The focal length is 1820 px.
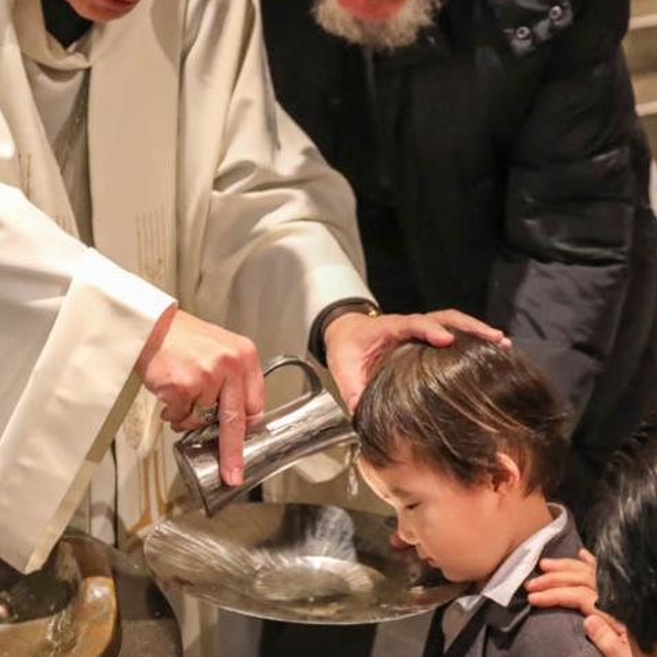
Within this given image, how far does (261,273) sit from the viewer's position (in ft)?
8.80

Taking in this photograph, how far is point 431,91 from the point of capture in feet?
9.31

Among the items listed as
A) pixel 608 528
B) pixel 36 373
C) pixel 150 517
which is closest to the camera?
pixel 608 528

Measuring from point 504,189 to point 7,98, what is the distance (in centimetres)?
88

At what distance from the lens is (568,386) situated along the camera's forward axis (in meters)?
2.87

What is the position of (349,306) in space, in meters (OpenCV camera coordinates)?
(0.03, -0.03, 2.56)

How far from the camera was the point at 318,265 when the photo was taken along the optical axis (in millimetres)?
2609

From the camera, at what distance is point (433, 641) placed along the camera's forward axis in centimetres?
249

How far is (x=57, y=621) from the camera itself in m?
2.23

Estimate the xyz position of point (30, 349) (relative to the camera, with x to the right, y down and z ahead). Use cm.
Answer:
(-36, 2, 218)

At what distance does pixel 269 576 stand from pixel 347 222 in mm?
623

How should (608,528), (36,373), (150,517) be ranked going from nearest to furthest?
(608,528) < (36,373) < (150,517)

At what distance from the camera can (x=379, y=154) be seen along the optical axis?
2.97m

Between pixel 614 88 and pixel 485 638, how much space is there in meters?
1.03

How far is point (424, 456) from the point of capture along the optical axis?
222 centimetres

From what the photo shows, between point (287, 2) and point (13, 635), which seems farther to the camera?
point (287, 2)

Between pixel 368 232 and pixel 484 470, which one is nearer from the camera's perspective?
pixel 484 470

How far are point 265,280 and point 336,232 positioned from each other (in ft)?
0.47

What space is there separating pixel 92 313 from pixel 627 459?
72 cm

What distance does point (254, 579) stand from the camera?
7.78ft

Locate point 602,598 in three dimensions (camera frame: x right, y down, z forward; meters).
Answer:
(0.26, 0.26, 1.74)

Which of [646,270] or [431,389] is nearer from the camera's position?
[431,389]

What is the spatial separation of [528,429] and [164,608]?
51 cm
